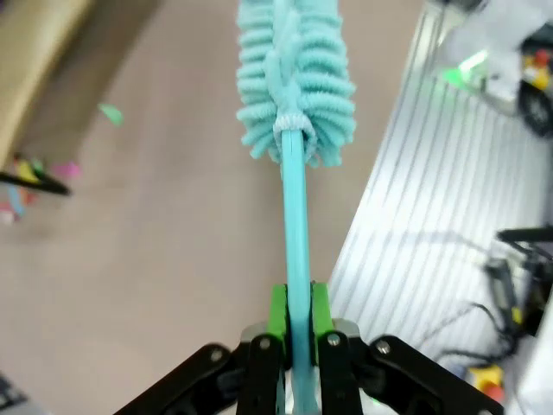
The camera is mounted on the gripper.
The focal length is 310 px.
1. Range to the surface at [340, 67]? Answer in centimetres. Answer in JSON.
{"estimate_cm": 13.5}
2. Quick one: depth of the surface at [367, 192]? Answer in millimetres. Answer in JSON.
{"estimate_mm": 564}
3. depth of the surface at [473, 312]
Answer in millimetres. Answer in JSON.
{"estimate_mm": 550}
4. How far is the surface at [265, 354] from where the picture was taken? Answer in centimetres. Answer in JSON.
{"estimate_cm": 9.8}
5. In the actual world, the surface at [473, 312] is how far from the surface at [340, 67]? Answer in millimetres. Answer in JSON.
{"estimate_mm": 629}
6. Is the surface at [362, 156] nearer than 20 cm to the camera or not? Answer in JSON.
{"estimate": false}
